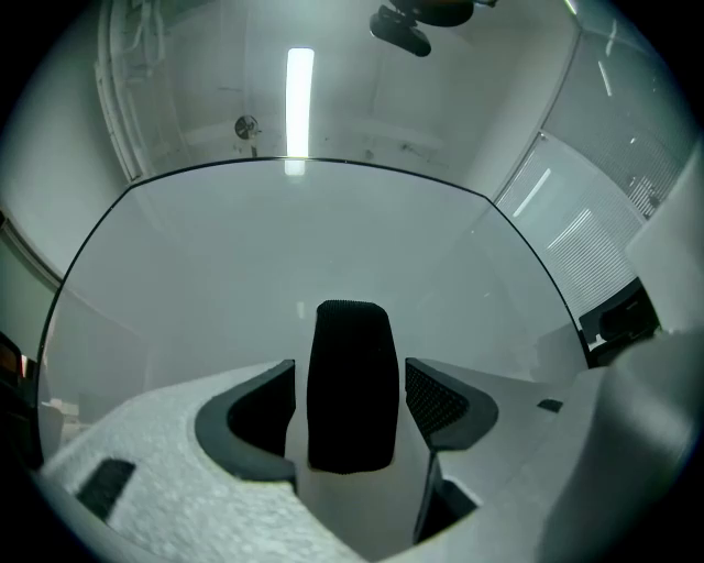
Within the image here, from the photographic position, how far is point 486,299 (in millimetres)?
190

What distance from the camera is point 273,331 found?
12.1 centimetres

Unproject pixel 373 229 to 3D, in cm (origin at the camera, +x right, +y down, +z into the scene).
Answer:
(2.8, -6.9, 21.5)

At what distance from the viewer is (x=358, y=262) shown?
178mm

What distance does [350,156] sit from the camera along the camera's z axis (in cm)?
177.2

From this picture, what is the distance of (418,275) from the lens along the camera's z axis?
0.608 ft

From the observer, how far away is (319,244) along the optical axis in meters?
0.181

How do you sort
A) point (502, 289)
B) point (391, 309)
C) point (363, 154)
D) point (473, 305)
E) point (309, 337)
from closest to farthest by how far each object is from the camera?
point (309, 337)
point (391, 309)
point (473, 305)
point (502, 289)
point (363, 154)

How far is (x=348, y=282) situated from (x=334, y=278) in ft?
0.044

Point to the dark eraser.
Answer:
(352, 385)

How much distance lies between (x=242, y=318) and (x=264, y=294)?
2.8cm

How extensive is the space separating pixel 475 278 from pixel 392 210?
166 mm

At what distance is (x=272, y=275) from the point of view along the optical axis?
14.8 cm

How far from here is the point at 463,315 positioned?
16.7 centimetres

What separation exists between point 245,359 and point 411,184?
43.6cm

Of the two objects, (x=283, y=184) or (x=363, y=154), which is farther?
(x=363, y=154)

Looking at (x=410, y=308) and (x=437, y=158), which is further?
(x=437, y=158)

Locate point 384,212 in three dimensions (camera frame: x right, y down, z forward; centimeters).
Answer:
(5.0, -10.6, 24.5)
